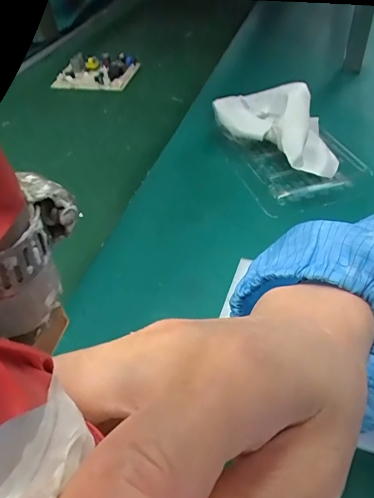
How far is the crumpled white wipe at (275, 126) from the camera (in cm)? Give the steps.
Edges: (212, 102), (335, 174)
Actual span ~ 17.7 cm
Span in pixels = sqrt((335 - 212)**2 + (174 - 102)**2) = 143 px
Focal length ~ 390 px
Distance from the camera = focal length * actual span / span in pixels = 390 * 17.7 / 143 = 48.3 cm
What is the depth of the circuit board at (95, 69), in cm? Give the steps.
Edges: (50, 86), (140, 63)
Actual span ~ 18.0 cm
Span in pixels = sqrt((140 - 50)**2 + (86 - 63)**2) = 93 px
Distance from the camera = focal length * actual span / span in pixels = 390 * 18.0 / 93 = 75.5 cm
